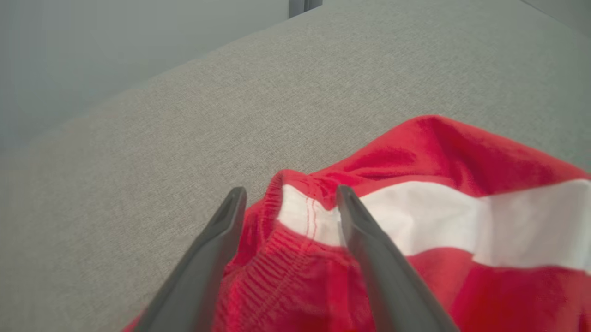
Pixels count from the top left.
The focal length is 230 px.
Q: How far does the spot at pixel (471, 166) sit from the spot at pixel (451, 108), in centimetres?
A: 9.9cm
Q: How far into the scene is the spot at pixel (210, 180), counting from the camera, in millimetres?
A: 163mm
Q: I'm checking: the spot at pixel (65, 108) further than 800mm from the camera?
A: no
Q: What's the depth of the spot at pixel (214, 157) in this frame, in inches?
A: 6.8in
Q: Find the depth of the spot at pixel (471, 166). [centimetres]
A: 12.3cm
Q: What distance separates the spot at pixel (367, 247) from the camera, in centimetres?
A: 7.3cm
